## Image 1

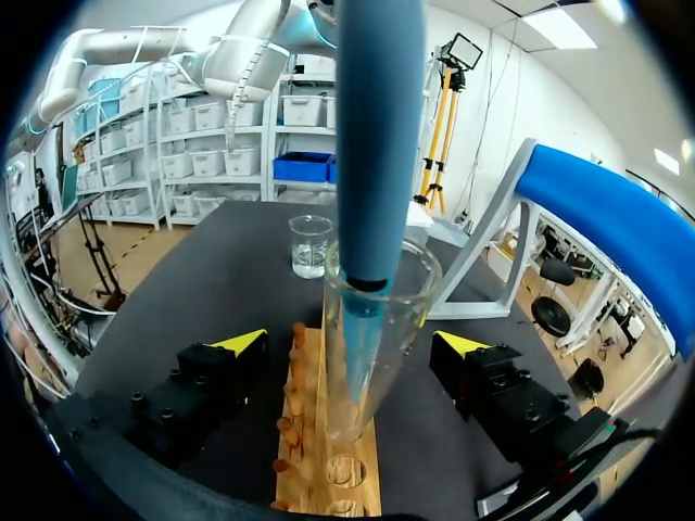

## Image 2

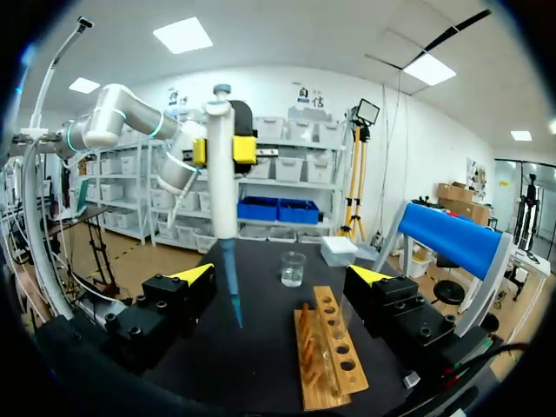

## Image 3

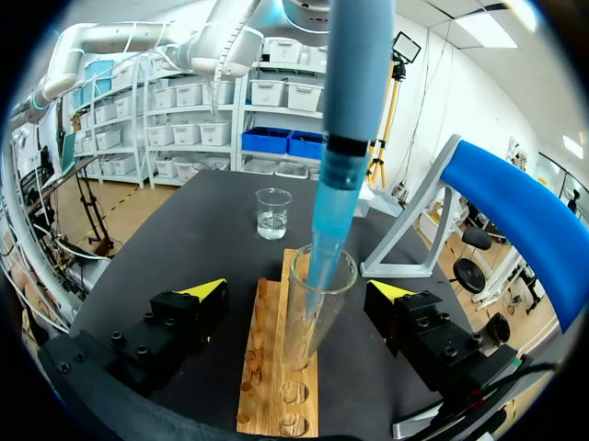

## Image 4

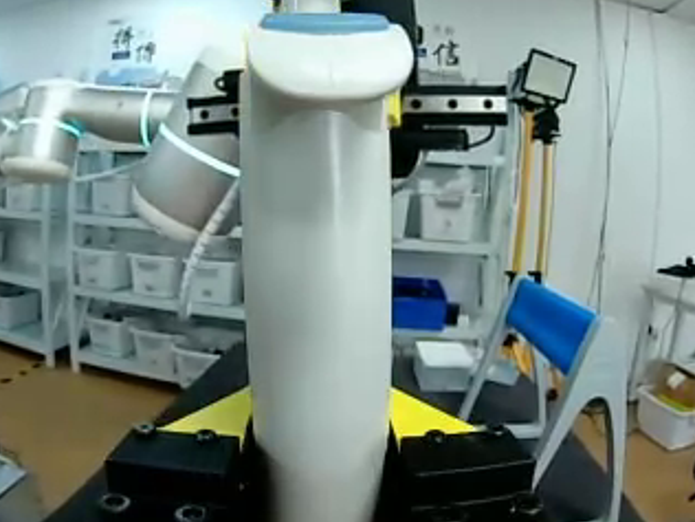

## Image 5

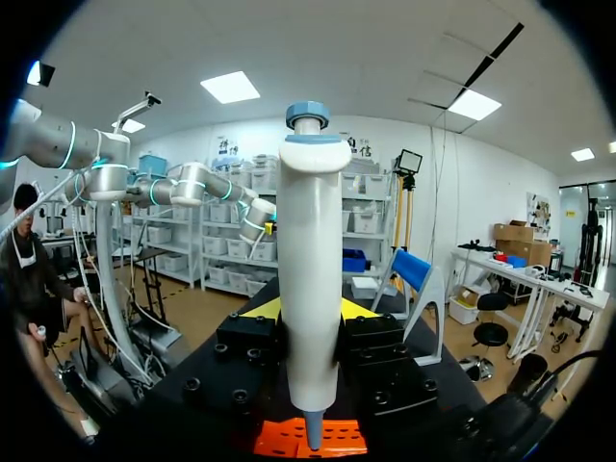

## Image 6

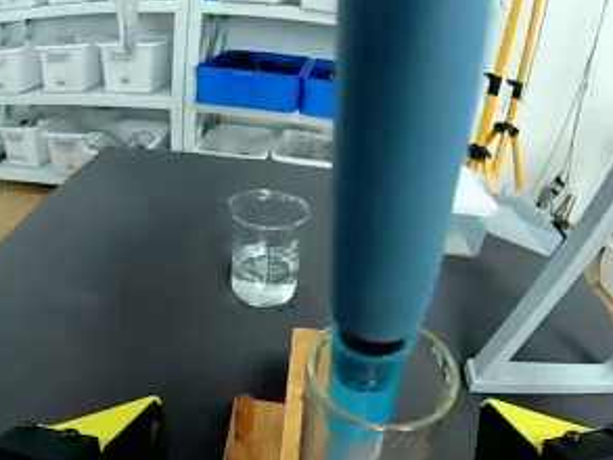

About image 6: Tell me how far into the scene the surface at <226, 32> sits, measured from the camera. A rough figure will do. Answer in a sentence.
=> The depth is 2.1 meters.
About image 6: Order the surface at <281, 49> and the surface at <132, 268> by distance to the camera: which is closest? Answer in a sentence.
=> It's the surface at <132, 268>.
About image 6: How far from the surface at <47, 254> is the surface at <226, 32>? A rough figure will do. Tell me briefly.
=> Straight line: 2.0 meters.
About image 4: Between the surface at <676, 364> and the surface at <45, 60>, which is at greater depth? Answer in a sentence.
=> The surface at <45, 60> is farther.
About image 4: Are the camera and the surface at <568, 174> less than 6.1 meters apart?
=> yes
